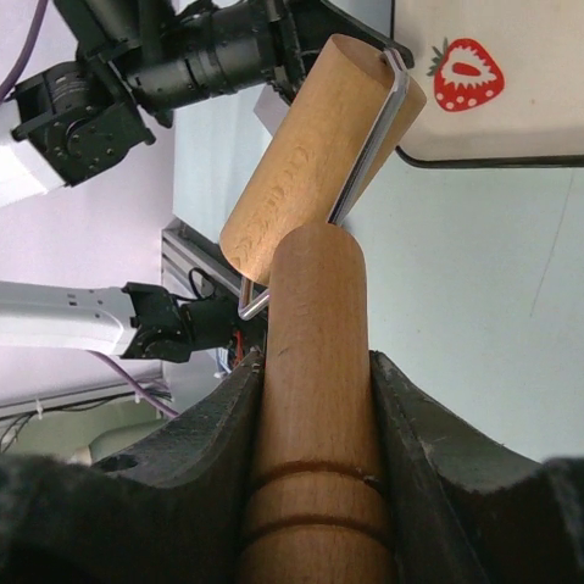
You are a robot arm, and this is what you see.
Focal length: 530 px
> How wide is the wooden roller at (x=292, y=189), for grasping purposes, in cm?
~3.0 centimetres
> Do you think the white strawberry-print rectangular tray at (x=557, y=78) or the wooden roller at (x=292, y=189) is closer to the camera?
The wooden roller
